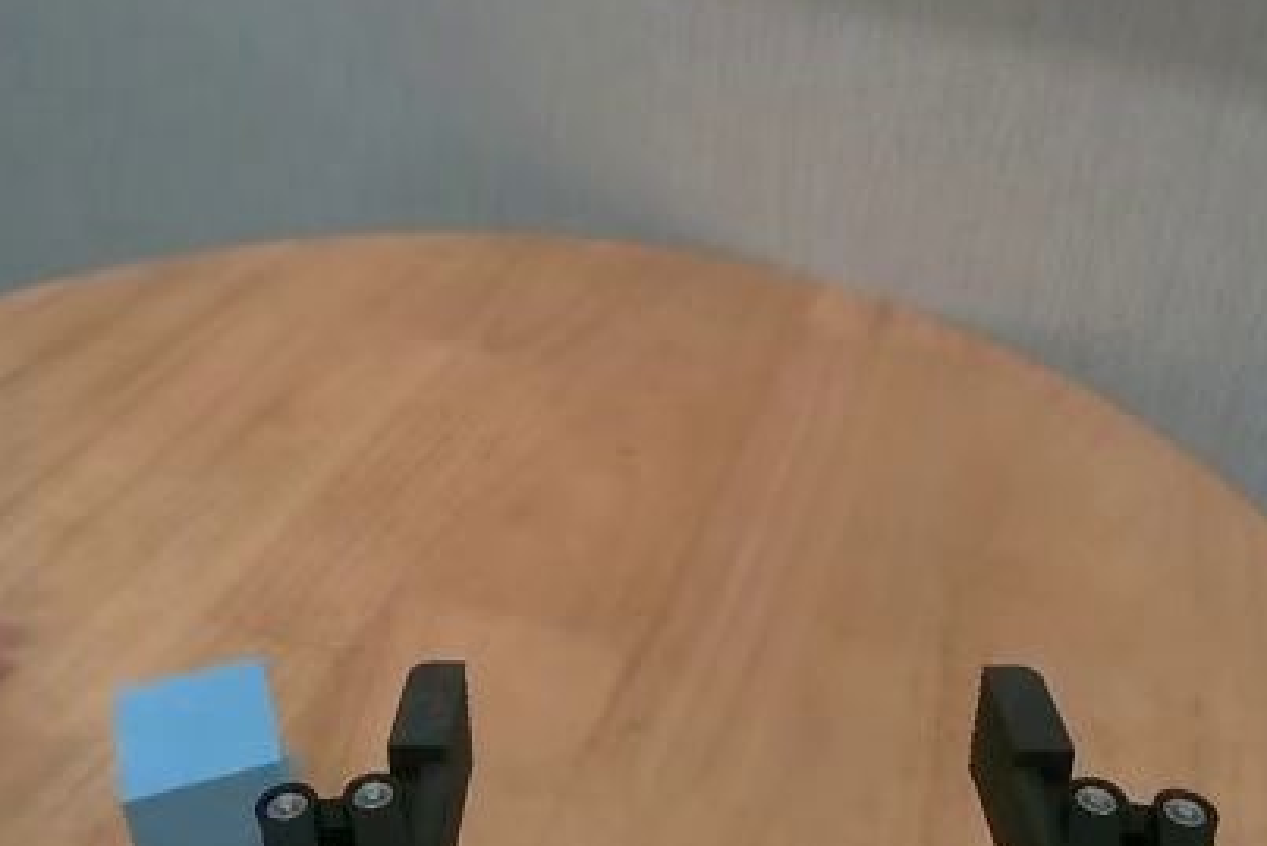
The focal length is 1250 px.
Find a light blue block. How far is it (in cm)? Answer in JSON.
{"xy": [196, 734], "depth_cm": 24.6}
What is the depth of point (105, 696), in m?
0.333
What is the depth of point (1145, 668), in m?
0.346
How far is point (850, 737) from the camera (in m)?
0.325
